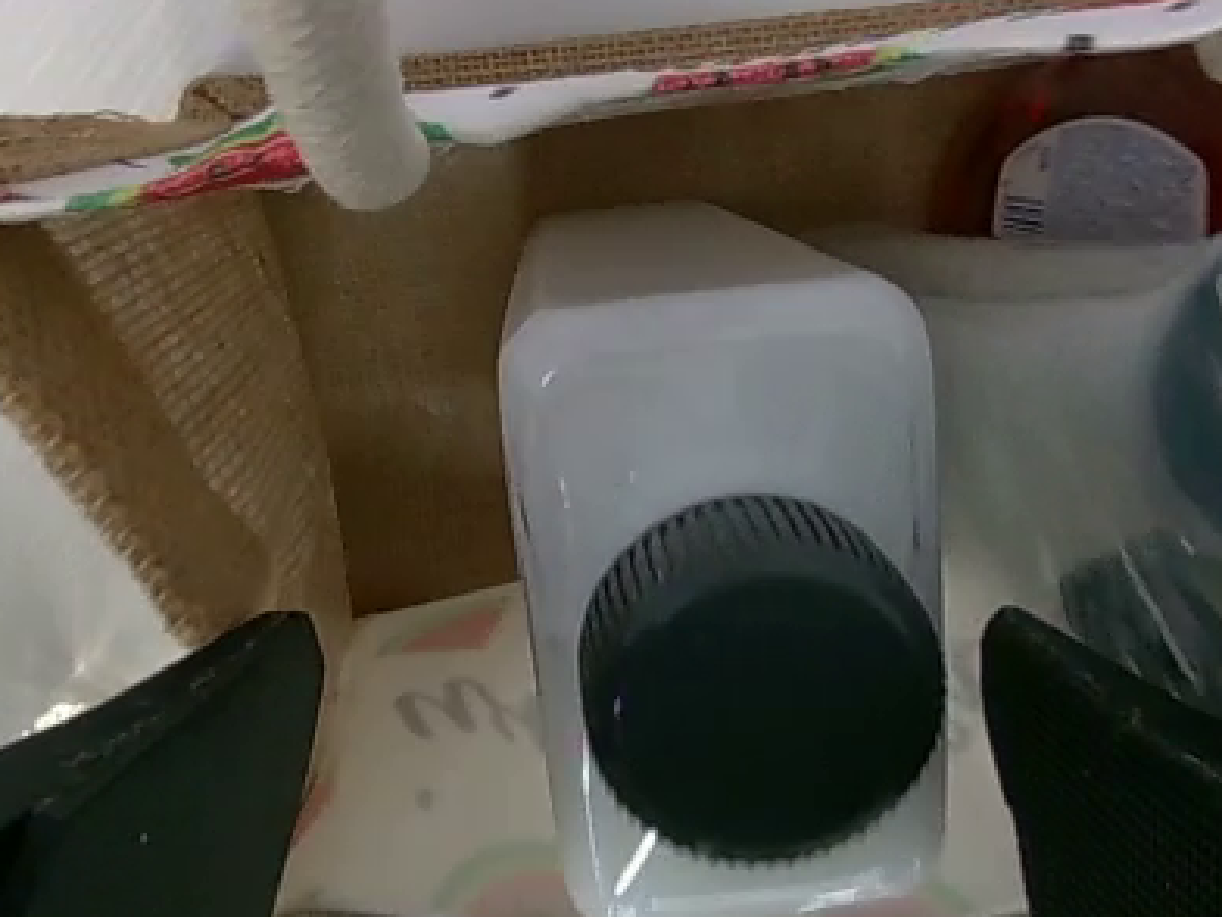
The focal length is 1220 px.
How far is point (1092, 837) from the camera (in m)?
0.112
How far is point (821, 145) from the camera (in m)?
0.264
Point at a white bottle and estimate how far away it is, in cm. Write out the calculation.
Location: (715, 382)
Endpoints: (526, 577), (937, 547)
Apparent size = sqrt((937 - 526)^2 + (577 - 547)^2) = 412 px
Physical size: about 4.3 cm
Depth = focal length * physical size / apparent size = 1220 * 4.3 / 412 = 12.7 cm
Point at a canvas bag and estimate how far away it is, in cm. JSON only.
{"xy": [250, 372], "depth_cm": 19.1}
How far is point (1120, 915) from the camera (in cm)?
10.5
